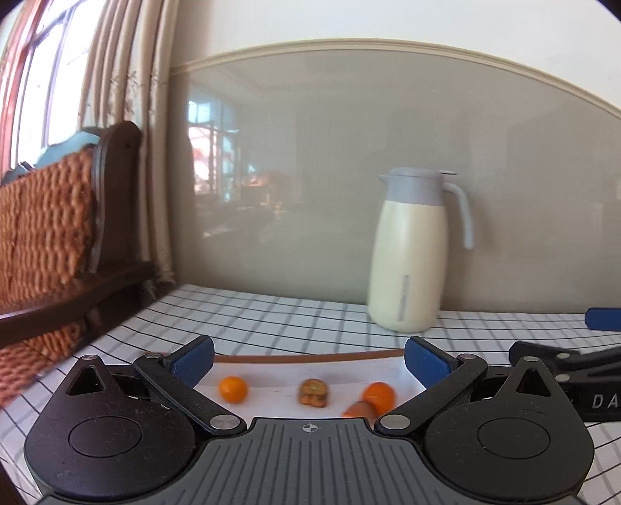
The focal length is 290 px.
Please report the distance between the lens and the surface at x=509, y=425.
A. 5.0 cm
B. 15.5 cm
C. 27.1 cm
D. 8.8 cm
A. 5.0 cm
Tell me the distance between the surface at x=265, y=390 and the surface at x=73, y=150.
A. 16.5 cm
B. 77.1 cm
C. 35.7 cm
B. 77.1 cm
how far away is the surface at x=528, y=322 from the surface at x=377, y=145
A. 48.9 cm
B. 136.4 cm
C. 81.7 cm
A. 48.9 cm
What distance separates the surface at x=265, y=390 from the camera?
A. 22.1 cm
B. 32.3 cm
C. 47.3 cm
B. 32.3 cm
